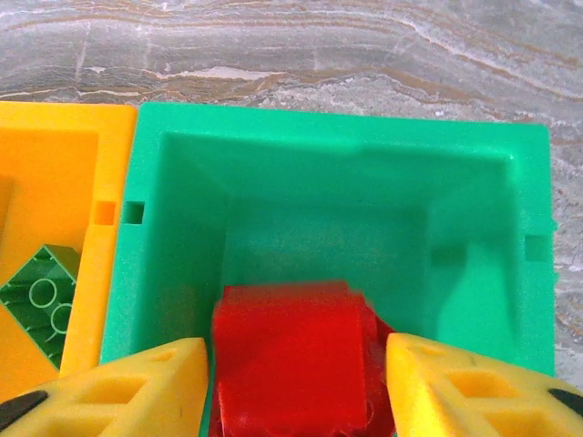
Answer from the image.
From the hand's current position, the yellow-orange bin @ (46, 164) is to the left.
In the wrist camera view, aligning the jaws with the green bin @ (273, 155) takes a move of 7 millimeters left and 41 millimeters up.
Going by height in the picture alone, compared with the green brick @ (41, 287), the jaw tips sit lower.
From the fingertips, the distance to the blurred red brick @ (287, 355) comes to 4 millimeters.
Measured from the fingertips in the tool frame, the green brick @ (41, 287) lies 116 millimeters left, 25 millimeters down and 63 millimeters forward.
